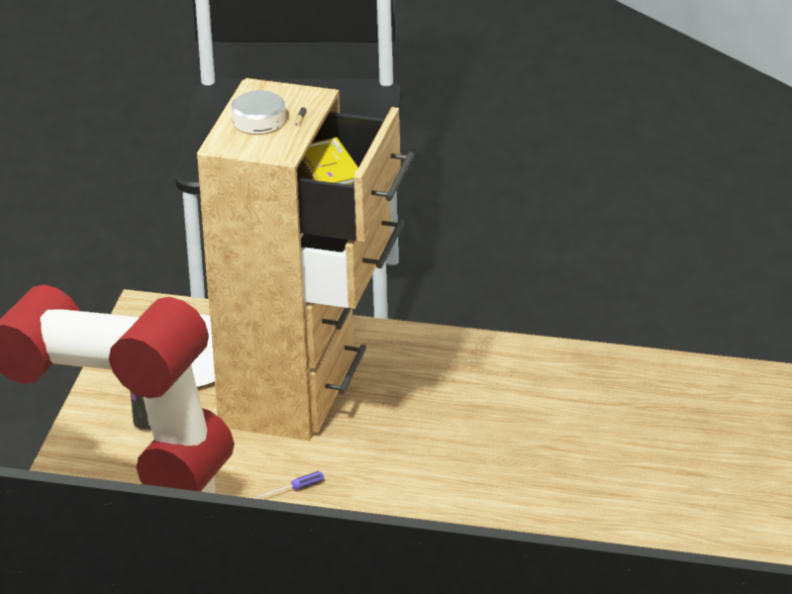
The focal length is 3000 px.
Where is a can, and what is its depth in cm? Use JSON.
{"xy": [258, 112], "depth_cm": 470.6}
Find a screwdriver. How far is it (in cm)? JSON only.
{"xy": [301, 482], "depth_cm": 482.9}
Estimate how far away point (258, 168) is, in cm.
465.6
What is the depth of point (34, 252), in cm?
668.9
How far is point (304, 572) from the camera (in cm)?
425.7
